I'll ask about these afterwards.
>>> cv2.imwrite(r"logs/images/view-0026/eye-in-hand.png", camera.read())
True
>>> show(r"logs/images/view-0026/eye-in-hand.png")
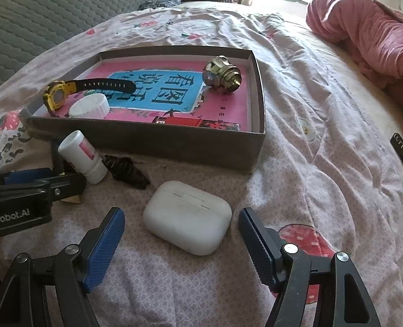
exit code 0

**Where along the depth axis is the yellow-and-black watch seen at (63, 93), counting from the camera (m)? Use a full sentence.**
Seen from the camera, the yellow-and-black watch seen at (63, 93) lies at a depth of 0.210 m.

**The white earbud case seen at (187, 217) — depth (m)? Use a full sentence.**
The distance between the lens and the white earbud case seen at (187, 217) is 0.122 m.

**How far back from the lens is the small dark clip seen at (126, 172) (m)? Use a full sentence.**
From where the picture was taken, the small dark clip seen at (126, 172) is about 0.148 m away.

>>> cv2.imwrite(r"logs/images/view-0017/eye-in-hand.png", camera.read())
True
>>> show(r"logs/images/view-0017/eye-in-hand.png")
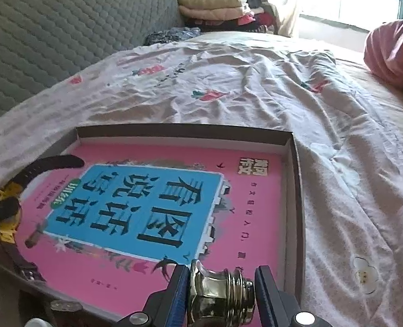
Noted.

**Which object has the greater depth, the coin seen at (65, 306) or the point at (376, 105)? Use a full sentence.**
Seen from the camera, of the coin seen at (65, 306) and the point at (376, 105) the further one is the point at (376, 105).

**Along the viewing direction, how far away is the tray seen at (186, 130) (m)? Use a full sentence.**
The tray seen at (186, 130) appears at a camera distance of 0.293 m.

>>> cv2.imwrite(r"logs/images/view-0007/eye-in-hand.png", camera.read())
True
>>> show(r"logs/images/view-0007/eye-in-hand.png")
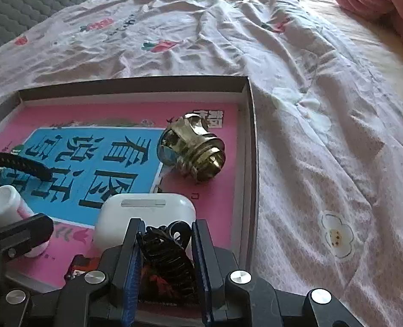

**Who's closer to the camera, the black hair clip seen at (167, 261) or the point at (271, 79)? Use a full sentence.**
Of the black hair clip seen at (167, 261) and the point at (271, 79), the camera is closer to the black hair clip seen at (167, 261).

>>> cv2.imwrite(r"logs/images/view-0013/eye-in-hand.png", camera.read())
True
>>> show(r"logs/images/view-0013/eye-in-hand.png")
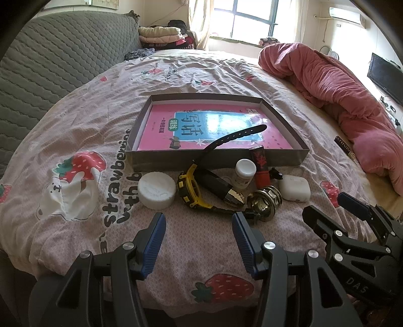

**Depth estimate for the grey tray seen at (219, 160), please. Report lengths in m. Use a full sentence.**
In camera coordinates, the grey tray seen at (219, 160) has a depth of 0.217 m.

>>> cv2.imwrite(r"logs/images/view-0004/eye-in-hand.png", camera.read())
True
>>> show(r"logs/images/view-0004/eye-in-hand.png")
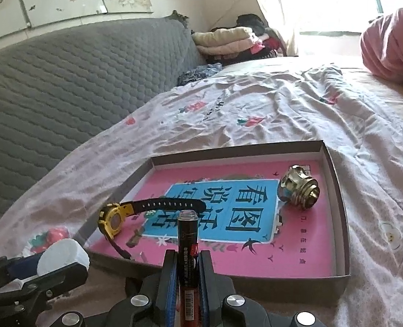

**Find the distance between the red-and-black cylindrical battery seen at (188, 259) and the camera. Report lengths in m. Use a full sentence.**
Measured from the camera, the red-and-black cylindrical battery seen at (188, 259) is 0.100 m away.

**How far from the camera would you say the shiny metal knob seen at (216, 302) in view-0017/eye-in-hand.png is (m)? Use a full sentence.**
Measured from the camera, the shiny metal knob seen at (216, 302) in view-0017/eye-in-hand.png is 0.092 m away.

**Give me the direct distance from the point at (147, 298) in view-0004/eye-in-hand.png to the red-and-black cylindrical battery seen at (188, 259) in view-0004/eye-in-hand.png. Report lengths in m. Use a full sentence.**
In the real scene, the point at (147, 298) in view-0004/eye-in-hand.png and the red-and-black cylindrical battery seen at (188, 259) in view-0004/eye-in-hand.png are separated by 0.033 m, point to point.

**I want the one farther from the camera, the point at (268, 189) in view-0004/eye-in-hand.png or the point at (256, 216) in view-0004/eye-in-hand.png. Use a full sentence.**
Seen from the camera, of the point at (268, 189) in view-0004/eye-in-hand.png and the point at (256, 216) in view-0004/eye-in-hand.png the further one is the point at (268, 189) in view-0004/eye-in-hand.png.

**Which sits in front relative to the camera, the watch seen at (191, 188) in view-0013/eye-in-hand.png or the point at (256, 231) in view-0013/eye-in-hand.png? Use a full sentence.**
Between the watch seen at (191, 188) in view-0013/eye-in-hand.png and the point at (256, 231) in view-0013/eye-in-hand.png, the lens is nearest to the point at (256, 231) in view-0013/eye-in-hand.png.

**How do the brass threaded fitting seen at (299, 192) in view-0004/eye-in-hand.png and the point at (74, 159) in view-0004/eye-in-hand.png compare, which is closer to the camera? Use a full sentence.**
When the brass threaded fitting seen at (299, 192) in view-0004/eye-in-hand.png and the point at (74, 159) in view-0004/eye-in-hand.png are compared by distance to the camera, the closer is the brass threaded fitting seen at (299, 192) in view-0004/eye-in-hand.png.

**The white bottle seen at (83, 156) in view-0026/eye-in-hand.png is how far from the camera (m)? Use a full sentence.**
Along the camera's viewing axis, the white bottle seen at (83, 156) in view-0026/eye-in-hand.png is 0.129 m out.

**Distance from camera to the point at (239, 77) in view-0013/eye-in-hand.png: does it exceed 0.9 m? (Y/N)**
N.

